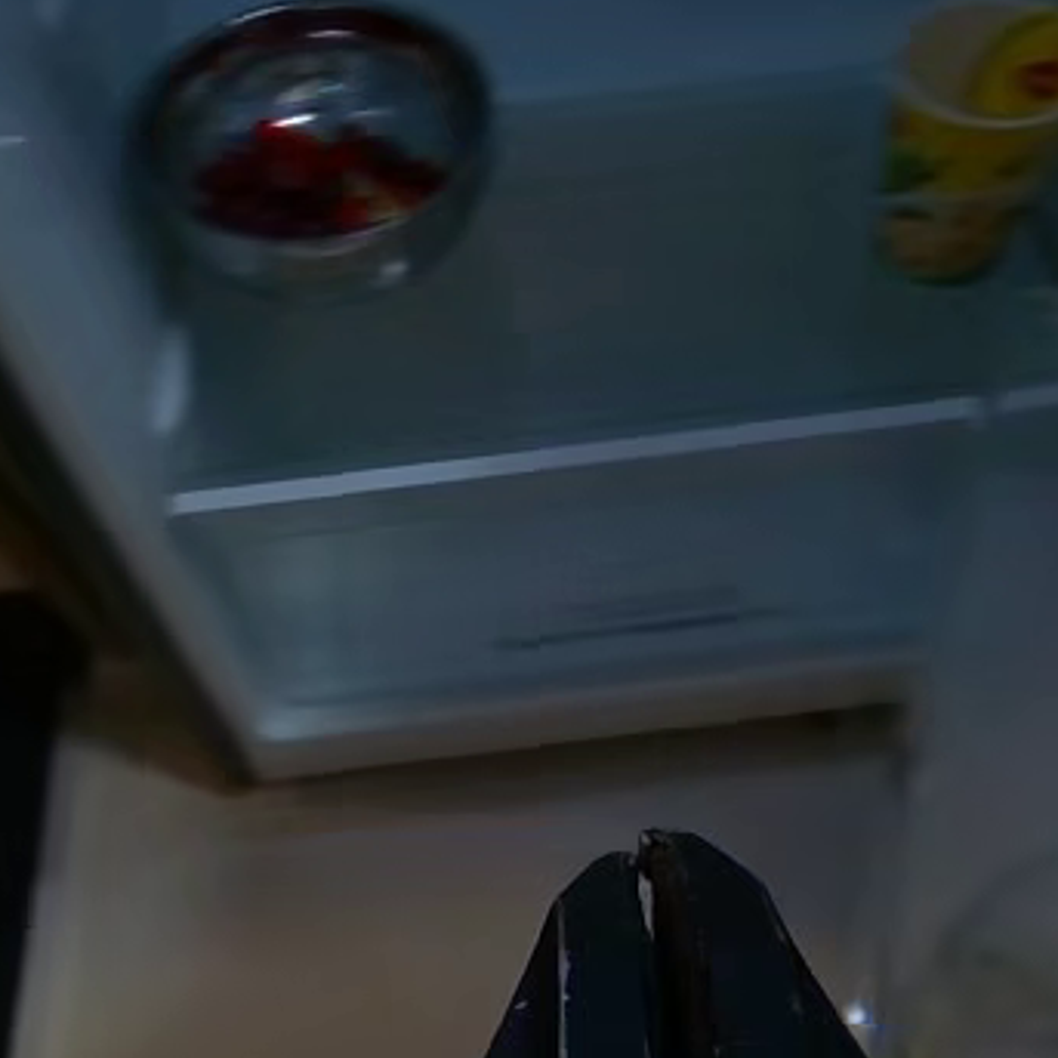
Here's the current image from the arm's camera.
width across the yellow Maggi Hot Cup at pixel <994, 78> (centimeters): 7
